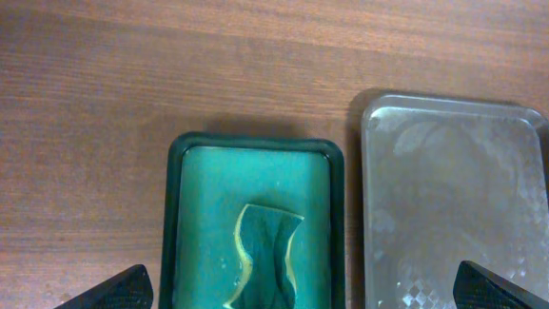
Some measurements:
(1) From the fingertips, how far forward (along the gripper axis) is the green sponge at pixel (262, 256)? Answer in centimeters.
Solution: 18.5 centimeters
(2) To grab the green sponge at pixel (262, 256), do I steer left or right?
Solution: Left
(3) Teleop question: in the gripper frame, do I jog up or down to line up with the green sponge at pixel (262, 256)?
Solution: Down
